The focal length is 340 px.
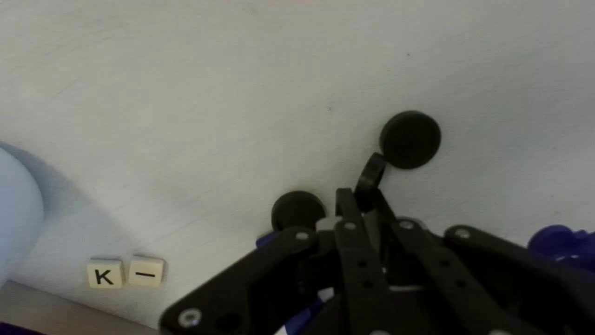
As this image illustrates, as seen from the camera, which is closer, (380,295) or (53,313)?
(380,295)

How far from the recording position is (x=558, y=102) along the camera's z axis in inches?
7.05

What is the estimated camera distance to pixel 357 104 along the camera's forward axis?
171 mm

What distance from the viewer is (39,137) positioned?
0.162 meters

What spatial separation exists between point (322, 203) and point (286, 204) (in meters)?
0.021

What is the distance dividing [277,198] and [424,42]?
10.8cm

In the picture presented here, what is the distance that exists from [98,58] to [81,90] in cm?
1.8

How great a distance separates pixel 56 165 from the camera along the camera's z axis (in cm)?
16.9

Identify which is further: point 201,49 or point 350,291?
point 201,49

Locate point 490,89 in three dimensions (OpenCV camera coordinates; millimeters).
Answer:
(97, -41, 173)

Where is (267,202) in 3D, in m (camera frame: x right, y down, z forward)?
(-0.018, 0.018, 0.191)

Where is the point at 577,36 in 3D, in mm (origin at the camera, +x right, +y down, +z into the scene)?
(134, -64, 164)

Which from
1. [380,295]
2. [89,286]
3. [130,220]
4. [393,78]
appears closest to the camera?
[380,295]

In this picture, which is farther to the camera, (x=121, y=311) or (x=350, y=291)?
(x=121, y=311)

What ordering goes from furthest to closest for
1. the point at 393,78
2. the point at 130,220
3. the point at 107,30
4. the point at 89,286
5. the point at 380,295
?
the point at 89,286, the point at 130,220, the point at 393,78, the point at 107,30, the point at 380,295

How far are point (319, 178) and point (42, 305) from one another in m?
0.182

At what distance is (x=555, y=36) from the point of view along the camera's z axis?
163mm

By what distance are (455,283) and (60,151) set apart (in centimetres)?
17.9

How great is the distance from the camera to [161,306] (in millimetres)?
217

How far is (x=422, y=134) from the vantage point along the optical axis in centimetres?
17.7

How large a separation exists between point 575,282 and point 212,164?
0.495 ft

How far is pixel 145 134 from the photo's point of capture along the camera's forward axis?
166 millimetres

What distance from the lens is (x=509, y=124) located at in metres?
0.183
